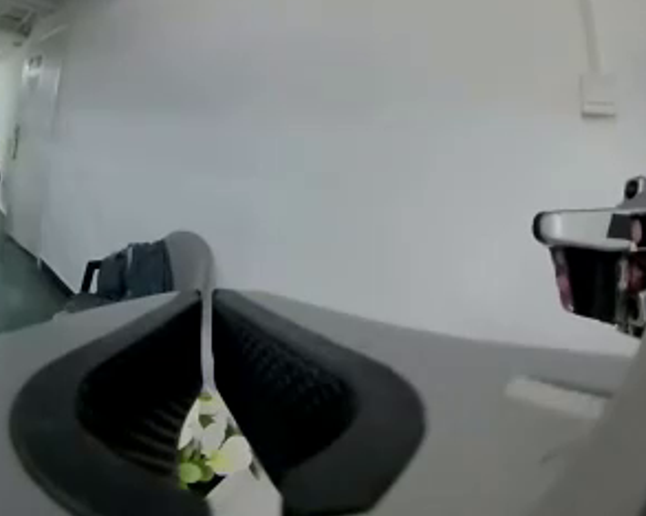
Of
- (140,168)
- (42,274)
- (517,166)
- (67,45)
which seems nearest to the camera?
(517,166)

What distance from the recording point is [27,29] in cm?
209.4

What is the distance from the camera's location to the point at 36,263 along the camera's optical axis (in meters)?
2.177

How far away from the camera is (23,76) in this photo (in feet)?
6.897

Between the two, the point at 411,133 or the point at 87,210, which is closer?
the point at 411,133

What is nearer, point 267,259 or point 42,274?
point 267,259

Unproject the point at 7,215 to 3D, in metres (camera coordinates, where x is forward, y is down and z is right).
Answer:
(2.473, -0.178, -3.160)

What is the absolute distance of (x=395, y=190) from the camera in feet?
3.015

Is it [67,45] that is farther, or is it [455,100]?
[67,45]

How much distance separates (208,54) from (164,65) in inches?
11.80

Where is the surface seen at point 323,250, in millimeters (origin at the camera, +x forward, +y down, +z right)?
(1045, -22, 1)

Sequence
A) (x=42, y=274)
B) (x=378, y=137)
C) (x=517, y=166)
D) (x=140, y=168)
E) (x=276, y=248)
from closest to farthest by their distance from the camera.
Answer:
1. (x=517, y=166)
2. (x=378, y=137)
3. (x=276, y=248)
4. (x=140, y=168)
5. (x=42, y=274)

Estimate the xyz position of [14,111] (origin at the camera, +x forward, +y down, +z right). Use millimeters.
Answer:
(2255, -1313, -3185)

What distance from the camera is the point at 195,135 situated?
3.905 ft

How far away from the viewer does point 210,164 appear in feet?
3.867

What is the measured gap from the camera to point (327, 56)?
0.907 metres

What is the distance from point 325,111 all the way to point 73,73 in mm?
1981

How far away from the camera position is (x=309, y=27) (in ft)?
2.961

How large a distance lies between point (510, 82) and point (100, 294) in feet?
5.065

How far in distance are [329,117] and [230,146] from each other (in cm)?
39.9

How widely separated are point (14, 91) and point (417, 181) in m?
4.050

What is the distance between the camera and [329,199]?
1.003 m

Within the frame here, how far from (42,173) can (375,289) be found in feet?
8.311
